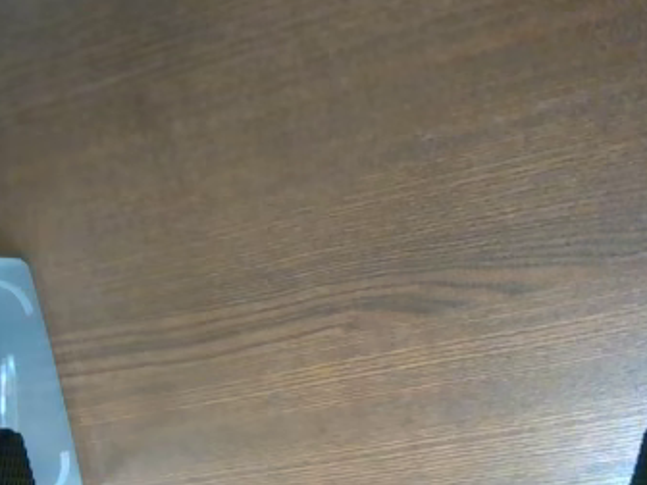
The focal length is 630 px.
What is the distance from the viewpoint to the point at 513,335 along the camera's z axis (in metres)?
0.343

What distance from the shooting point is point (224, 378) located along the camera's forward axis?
37.5 centimetres

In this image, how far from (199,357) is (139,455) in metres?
0.074

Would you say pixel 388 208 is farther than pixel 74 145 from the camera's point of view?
No

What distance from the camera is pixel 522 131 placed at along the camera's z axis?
341 millimetres

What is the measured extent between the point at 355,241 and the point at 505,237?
0.273 feet

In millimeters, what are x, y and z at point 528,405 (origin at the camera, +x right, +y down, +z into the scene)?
(112, 89, 342)

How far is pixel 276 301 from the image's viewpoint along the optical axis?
369mm

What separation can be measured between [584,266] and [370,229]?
117 millimetres

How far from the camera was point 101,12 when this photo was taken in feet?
1.277

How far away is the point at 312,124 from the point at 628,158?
0.569ft

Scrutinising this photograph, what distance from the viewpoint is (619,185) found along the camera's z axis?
33.2cm

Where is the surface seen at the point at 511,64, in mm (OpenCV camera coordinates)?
(103, -98, 342)

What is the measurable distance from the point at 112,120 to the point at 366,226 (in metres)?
0.173

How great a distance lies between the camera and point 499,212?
344 mm

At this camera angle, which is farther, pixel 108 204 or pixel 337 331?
pixel 108 204

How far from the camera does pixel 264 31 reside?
36.9 centimetres

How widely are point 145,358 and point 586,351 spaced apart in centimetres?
25.6

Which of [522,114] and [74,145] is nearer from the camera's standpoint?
[522,114]

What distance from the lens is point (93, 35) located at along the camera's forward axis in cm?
39.0

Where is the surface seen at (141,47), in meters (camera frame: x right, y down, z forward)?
(-0.112, -0.121, 0.384)
